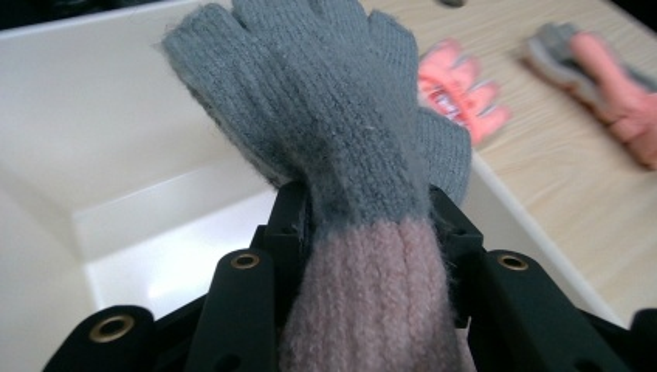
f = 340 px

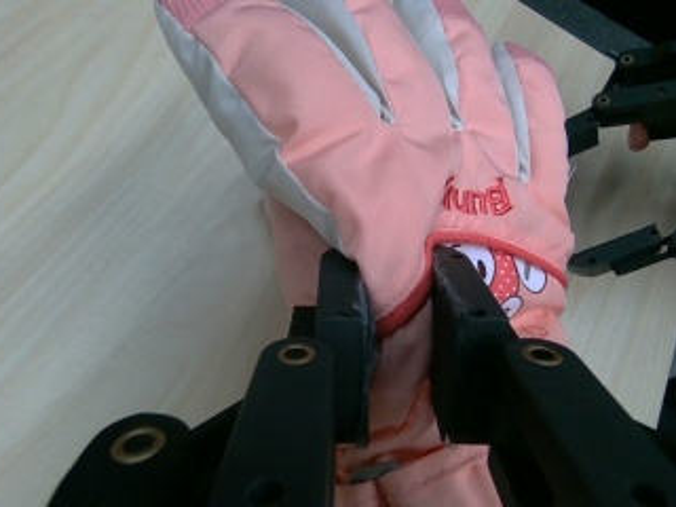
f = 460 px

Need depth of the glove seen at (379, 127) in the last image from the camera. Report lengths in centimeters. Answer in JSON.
{"value_cm": 9.7}

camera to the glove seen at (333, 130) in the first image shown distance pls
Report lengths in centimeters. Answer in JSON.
{"value_cm": 8.6}

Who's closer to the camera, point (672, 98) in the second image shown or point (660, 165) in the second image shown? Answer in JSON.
{"value": "point (672, 98) in the second image shown"}

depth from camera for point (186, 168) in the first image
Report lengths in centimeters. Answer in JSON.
{"value_cm": 27.8}

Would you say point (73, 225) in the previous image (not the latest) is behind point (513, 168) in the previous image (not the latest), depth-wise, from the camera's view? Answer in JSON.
{"value": false}

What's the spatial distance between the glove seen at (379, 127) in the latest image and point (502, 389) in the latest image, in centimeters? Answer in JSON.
{"value_cm": 5.7}

